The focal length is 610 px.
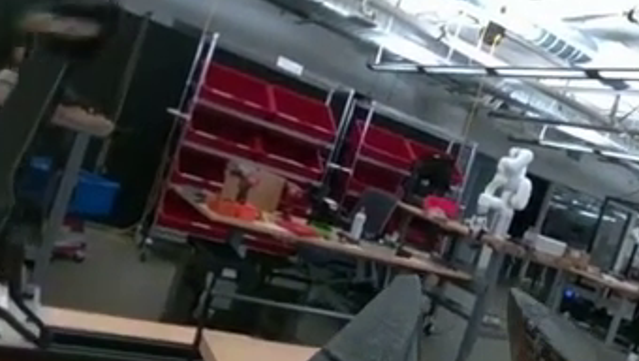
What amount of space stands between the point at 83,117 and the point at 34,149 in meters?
2.010

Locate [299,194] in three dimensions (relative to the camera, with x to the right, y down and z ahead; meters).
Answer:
(-0.100, 0.082, 3.532)

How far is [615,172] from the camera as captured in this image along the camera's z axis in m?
4.835

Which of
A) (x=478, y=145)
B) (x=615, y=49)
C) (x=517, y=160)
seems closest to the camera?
(x=517, y=160)

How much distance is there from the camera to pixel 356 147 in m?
4.449

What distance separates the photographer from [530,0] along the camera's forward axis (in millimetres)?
4520

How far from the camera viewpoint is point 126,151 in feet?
12.142

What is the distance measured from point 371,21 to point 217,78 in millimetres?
1708

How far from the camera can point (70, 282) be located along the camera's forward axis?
330.1 cm

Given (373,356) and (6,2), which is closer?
(373,356)

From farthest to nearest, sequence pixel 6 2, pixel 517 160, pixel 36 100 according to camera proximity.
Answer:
pixel 517 160 > pixel 36 100 > pixel 6 2

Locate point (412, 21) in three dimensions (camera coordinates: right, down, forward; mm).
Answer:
(766, -1289, 4900)

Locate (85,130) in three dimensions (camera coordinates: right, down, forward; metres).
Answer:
(-0.924, -0.198, 2.568)

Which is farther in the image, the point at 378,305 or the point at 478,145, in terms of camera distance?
the point at 478,145

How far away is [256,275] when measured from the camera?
302.7 cm

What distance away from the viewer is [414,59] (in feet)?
16.887

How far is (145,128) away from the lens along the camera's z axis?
3753mm

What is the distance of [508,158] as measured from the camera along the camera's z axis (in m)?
3.478

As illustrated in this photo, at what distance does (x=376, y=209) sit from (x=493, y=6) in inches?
76.99

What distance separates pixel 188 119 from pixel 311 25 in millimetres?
1754

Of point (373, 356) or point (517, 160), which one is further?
point (517, 160)

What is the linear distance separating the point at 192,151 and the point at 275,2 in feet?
5.940

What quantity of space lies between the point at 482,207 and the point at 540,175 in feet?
5.700
